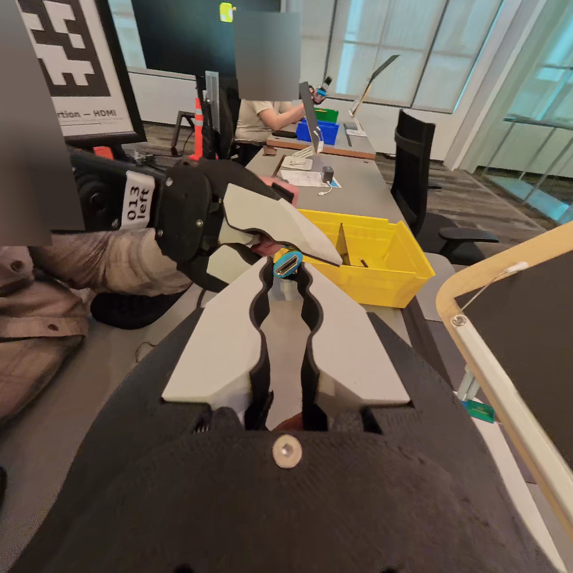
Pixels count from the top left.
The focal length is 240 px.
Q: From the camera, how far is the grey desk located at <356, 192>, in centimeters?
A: 114 centimeters.
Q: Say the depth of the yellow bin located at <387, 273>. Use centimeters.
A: 43 centimeters.
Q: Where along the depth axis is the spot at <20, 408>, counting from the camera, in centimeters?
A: 28 centimeters.
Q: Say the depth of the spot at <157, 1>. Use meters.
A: 2.58 meters.
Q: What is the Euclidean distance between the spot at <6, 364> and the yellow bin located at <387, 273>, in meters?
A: 0.52 meters.
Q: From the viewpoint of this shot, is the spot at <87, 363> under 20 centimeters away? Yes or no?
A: No.
